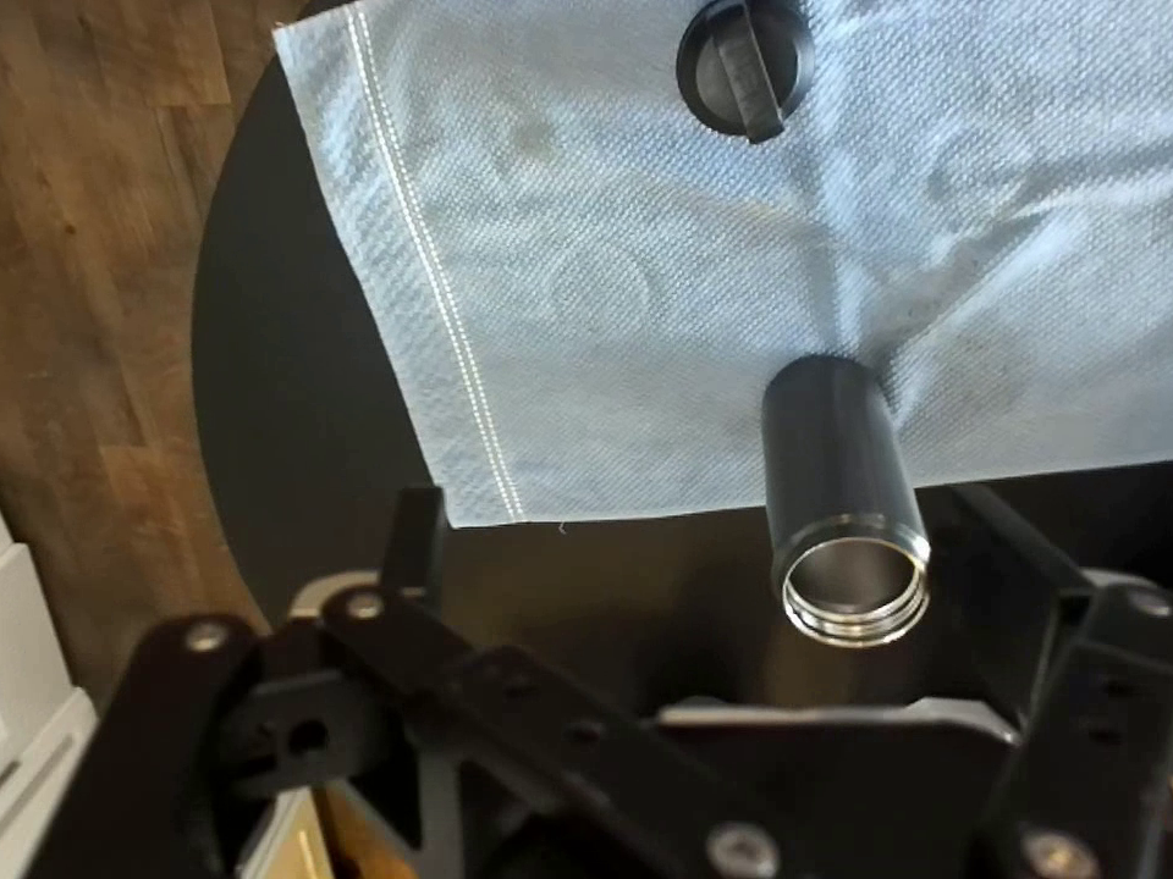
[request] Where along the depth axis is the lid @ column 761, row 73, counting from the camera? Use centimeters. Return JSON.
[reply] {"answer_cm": 47.1}
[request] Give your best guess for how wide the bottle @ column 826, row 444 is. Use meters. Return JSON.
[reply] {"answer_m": 0.081}
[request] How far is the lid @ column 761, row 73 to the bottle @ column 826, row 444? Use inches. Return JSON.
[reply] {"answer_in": 8.4}
